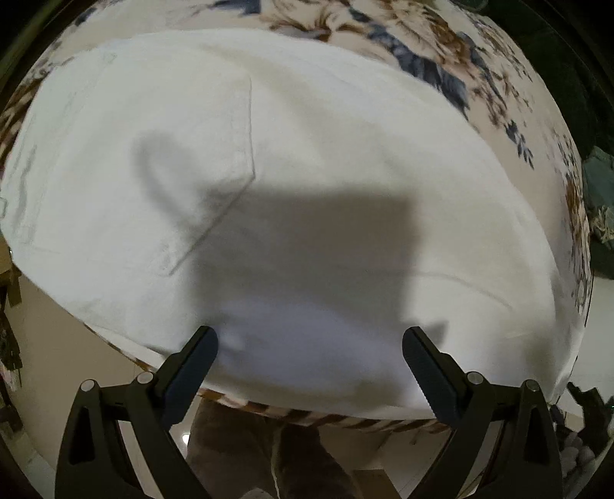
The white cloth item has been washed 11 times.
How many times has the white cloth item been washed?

11 times

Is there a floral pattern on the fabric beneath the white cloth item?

Yes, the fabric underneath has a floral pattern.

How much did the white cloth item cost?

Can't tell from the photo.

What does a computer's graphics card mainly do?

It processes and renders the images shown on the screen.

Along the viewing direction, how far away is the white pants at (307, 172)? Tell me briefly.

I'd estimate 127 mm.

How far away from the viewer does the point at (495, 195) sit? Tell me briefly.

It's 153 mm away.

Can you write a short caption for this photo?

A white cloth item lies spread over a floral-patterned surface, with black gripper fingers reaching in from below.

